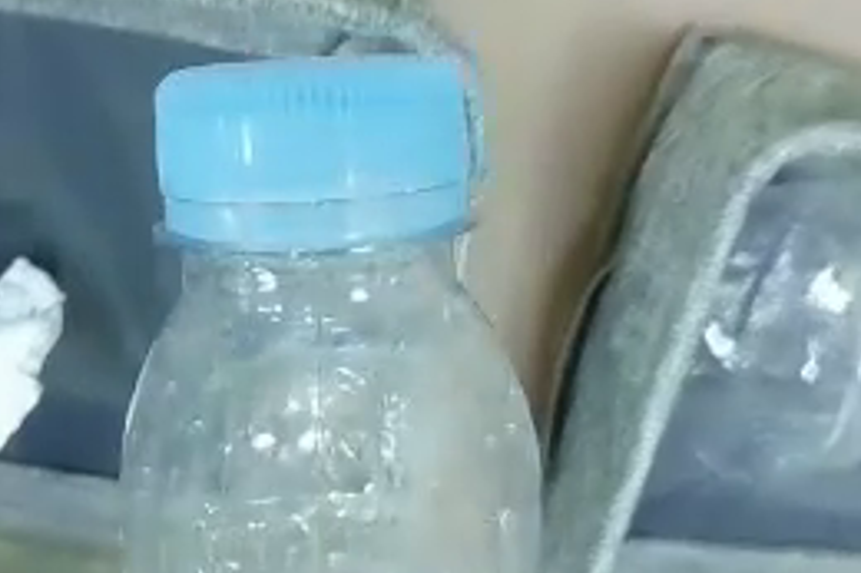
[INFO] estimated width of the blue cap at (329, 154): 0.017 m
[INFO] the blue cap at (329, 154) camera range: 0.105 m
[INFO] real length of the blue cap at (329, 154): 0.029 m
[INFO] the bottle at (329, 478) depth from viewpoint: 0.105 m
